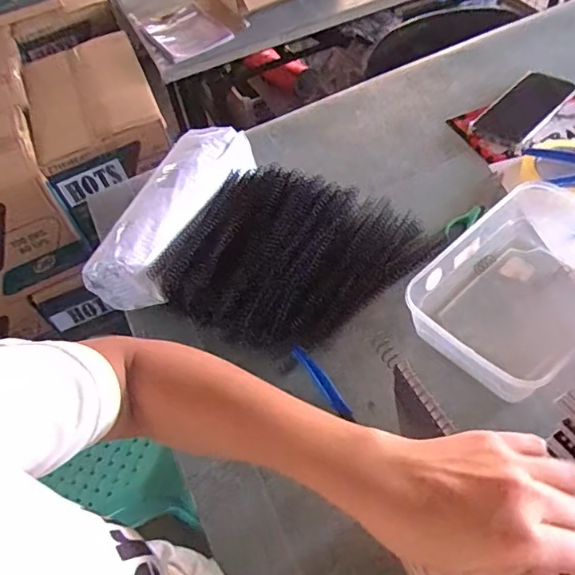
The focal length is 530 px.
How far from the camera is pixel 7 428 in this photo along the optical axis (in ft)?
0.966

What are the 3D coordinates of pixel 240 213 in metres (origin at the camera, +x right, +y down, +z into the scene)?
(-0.056, -0.089, 0.640)

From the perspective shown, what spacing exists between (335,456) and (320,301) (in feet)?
1.059

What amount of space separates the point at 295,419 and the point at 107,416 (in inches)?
4.91

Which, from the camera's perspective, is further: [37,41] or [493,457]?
[37,41]

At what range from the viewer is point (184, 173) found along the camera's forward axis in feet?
2.229

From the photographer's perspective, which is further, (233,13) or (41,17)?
(41,17)

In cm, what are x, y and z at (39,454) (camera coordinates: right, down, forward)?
(-14.4, 9.6, 30.8)

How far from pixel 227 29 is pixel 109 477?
1.308m

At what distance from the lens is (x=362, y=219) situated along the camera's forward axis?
652mm

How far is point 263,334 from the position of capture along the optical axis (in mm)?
576

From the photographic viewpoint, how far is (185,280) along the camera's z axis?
1.909 ft

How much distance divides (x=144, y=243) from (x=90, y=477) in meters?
0.295

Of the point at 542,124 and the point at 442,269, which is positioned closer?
the point at 442,269

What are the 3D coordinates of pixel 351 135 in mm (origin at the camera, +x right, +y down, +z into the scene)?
(99, -234, 818)

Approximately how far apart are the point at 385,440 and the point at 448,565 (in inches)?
2.59

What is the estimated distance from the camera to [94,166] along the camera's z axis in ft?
3.944

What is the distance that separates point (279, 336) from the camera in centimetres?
58.1

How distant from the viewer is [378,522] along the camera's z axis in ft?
0.893

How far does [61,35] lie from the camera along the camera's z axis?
5.633 feet

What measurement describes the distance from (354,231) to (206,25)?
106.7 cm

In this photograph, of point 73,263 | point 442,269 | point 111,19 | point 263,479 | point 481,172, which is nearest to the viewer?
point 263,479

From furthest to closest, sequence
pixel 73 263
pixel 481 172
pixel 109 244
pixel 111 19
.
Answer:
pixel 111 19
pixel 73 263
pixel 481 172
pixel 109 244
